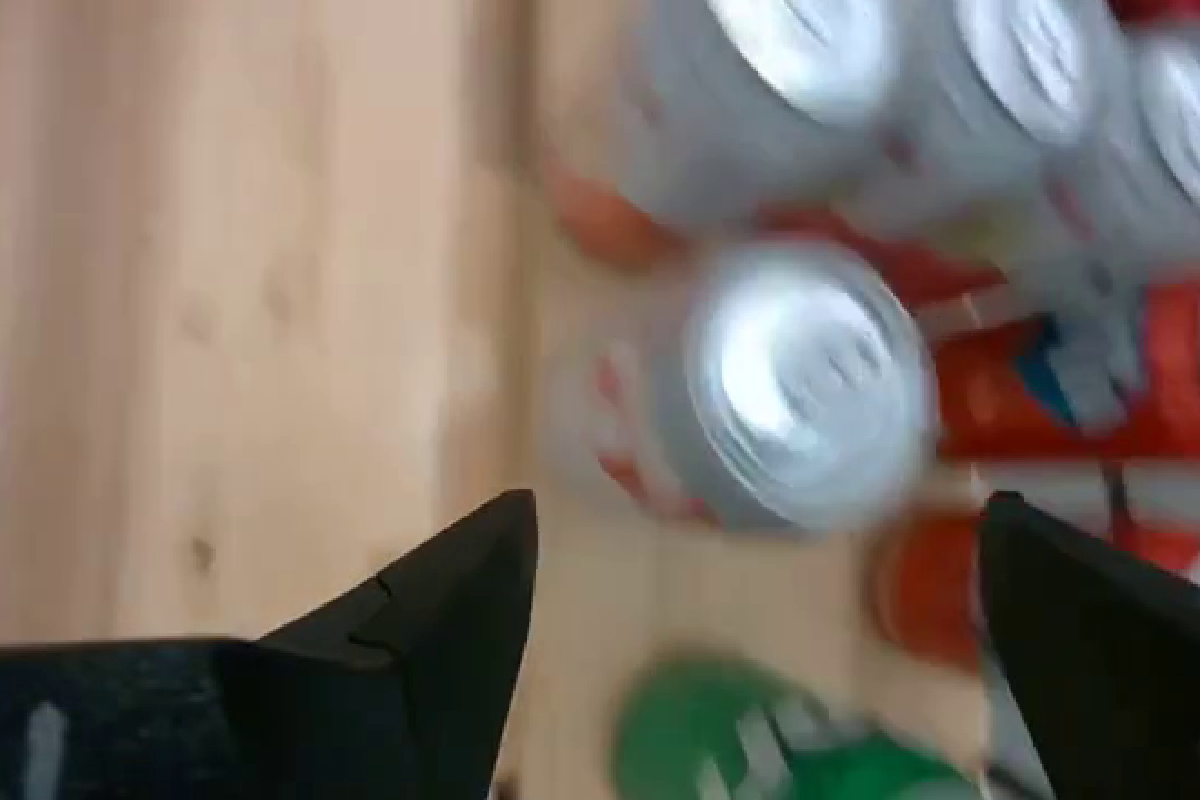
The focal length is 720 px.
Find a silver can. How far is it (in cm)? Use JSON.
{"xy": [743, 407], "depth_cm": 13.6}
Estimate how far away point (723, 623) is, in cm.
26.4
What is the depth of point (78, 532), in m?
0.224
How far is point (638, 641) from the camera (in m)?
0.251
